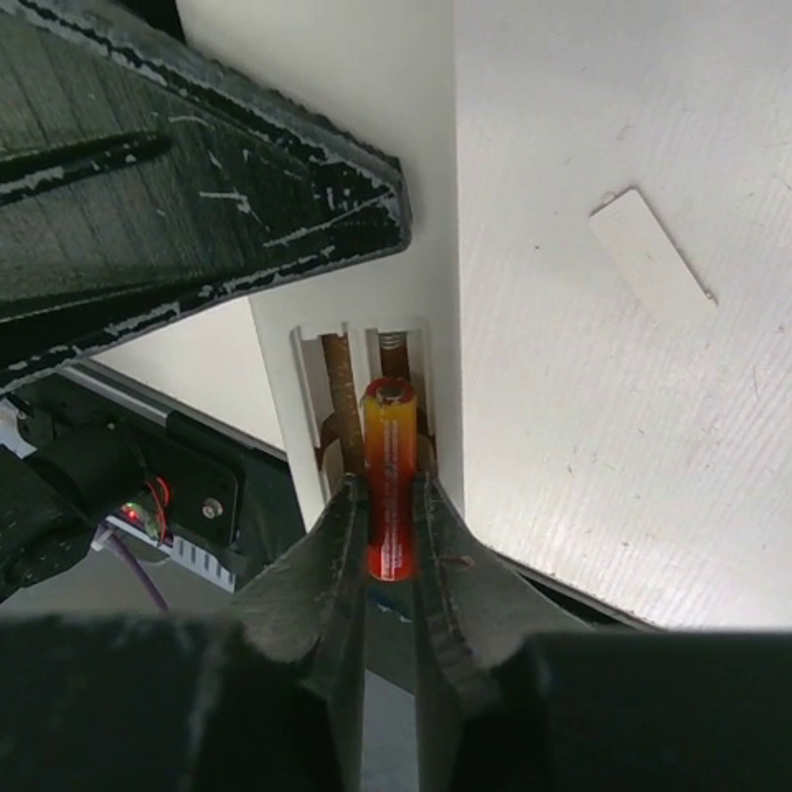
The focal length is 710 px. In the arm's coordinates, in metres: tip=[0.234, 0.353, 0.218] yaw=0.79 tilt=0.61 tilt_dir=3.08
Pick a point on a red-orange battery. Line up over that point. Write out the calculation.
Red-orange battery: pixel (390, 431)
Going straight down, the gripper lands at: (592, 265)
Gap right in the image ≈ 0.006 m (measured in the arm's xy plane; from this camera angle, the point appears left of the landing spot)
Gap up in the image ≈ 0.020 m (measured in the arm's xy plane; from this camera angle, the point appears below the landing spot)
Image right, in the arm's axes = (cos(yaw), sin(yaw)) = (cos(0.79), sin(0.79)) = (0.704, 0.710)
Image up, in the arm's axes = (-sin(yaw), cos(yaw)) = (-0.710, 0.704)
Move = gap right · image right + gap up · image up = 0.006 · (0.704, 0.710) + 0.020 · (-0.710, 0.704) = (-0.010, 0.018) m
Goal = tip + move = (0.234, 0.353) + (-0.010, 0.018) = (0.224, 0.371) m
Length of the move = √((-0.010)² + 0.018²) = 0.021 m
Lined up before moving (within 0.02 m)? 0.021 ≥ 0.02, so no
